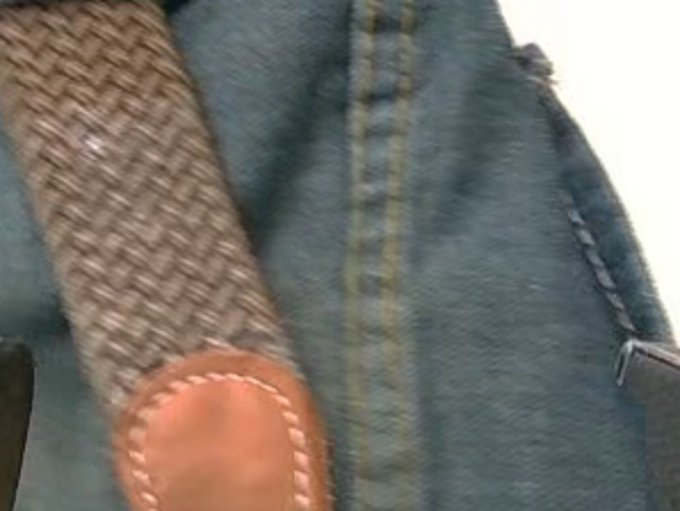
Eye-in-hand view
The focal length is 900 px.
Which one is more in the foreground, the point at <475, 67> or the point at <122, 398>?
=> The point at <122, 398>.
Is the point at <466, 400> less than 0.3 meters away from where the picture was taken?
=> Yes.
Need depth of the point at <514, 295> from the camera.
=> 0.138 meters.
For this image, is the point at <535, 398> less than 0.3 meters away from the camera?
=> Yes.
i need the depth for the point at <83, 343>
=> 0.119 meters.
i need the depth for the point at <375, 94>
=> 0.148 meters.
